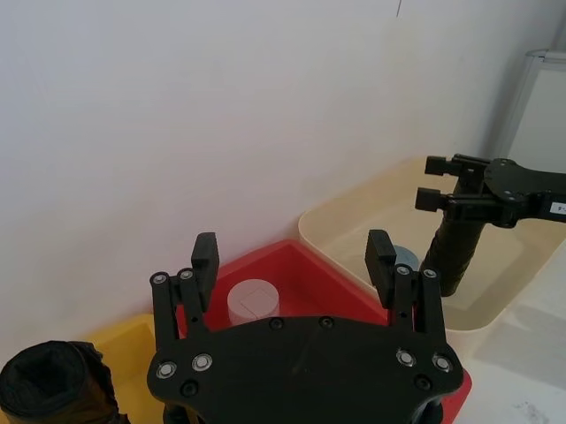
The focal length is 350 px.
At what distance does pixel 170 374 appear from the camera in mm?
100

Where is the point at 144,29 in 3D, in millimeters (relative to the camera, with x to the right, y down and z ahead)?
(-102, -136, 255)

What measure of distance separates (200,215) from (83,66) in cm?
16.8

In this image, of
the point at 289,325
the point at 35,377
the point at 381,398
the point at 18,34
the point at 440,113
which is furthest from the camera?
the point at 440,113

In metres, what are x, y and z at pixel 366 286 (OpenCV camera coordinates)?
(0.087, 0.076, 0.359)

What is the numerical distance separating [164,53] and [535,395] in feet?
1.553

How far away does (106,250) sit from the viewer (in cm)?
29.9

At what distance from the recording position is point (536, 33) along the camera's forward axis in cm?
81.5

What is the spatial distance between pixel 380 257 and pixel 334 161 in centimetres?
34.2

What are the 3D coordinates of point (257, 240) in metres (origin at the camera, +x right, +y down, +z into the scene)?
(-0.030, 0.034, 0.436)

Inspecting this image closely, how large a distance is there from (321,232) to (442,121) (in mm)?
354

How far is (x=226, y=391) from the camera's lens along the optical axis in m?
0.094

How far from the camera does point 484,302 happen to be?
44.9cm

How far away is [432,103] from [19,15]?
1.908ft

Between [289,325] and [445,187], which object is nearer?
[289,325]

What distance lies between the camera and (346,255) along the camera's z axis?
1.802 feet

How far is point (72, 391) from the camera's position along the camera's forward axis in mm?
178

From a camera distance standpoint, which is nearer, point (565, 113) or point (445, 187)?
point (445, 187)

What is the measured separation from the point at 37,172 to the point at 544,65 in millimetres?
989

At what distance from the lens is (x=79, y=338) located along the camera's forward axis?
0.309 meters

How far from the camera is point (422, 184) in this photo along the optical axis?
65.9cm

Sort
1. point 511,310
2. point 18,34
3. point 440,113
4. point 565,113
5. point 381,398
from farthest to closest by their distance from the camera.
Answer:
point 565,113
point 440,113
point 511,310
point 18,34
point 381,398

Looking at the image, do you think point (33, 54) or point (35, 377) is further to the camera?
point (33, 54)
